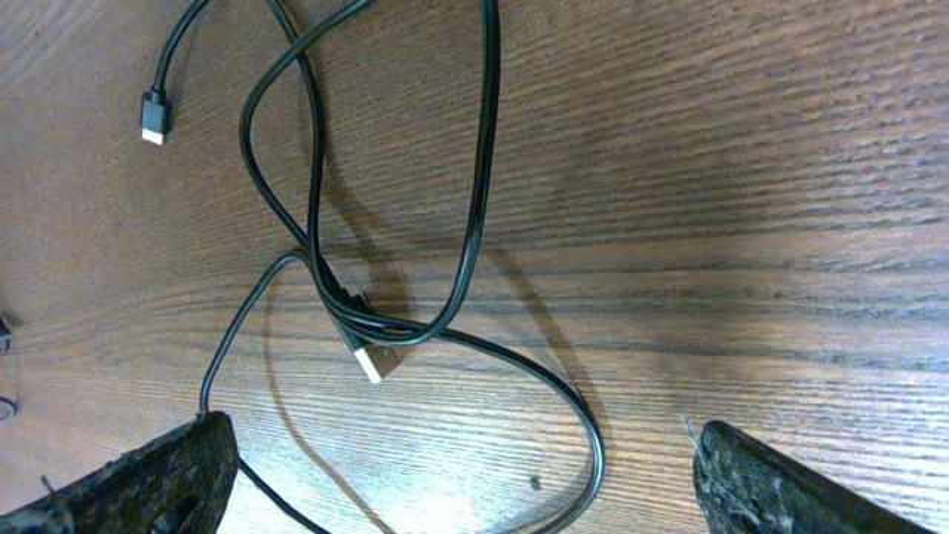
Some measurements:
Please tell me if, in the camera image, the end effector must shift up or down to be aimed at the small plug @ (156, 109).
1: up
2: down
1
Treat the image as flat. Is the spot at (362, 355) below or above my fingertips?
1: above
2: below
1
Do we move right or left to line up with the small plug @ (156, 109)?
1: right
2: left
2
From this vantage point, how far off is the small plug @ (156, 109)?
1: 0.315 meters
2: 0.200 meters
2
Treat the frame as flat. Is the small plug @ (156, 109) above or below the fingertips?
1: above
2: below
1
